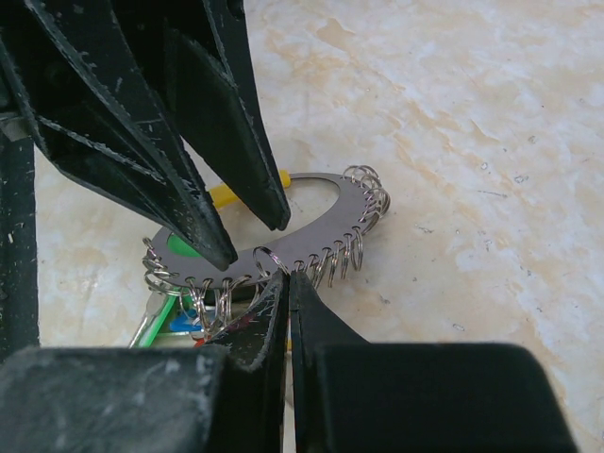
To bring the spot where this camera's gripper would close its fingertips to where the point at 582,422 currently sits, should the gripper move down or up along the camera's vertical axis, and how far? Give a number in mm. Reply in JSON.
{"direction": "down", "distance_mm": 76}

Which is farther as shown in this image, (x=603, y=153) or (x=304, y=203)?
(x=603, y=153)

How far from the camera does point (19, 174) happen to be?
0.264 m

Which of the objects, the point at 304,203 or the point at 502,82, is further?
the point at 502,82

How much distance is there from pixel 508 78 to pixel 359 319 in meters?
0.230

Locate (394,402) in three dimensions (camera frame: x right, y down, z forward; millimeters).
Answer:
(8, 15, 31)

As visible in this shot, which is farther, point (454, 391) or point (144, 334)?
point (144, 334)

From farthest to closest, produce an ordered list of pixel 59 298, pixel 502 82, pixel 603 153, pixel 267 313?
pixel 502 82
pixel 603 153
pixel 59 298
pixel 267 313

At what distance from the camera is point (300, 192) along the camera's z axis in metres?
0.240

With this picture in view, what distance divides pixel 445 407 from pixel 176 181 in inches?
4.05

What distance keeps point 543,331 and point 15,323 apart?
304 mm

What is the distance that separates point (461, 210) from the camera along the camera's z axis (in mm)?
236

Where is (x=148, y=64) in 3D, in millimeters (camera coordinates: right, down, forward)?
(-58, -63, 139)

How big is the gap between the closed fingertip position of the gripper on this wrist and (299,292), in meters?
0.033

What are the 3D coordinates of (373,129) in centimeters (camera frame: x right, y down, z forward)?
(5.1, -7.1, 26.4)

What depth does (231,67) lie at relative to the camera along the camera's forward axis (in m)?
0.124

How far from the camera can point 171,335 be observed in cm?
19.5

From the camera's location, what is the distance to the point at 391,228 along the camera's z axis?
0.229 metres

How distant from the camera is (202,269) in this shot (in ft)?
0.536

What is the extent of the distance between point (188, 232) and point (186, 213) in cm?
1.1

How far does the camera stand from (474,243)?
225 mm

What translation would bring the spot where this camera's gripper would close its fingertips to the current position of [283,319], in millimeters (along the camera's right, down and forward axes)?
(-1, 4, -48)

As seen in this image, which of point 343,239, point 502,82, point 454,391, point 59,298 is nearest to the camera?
point 454,391

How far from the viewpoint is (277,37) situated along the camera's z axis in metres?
0.307

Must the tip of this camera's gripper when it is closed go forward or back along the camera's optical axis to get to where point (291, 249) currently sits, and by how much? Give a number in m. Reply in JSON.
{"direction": "forward", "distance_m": 0.019}

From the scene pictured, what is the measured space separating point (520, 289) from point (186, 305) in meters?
0.185
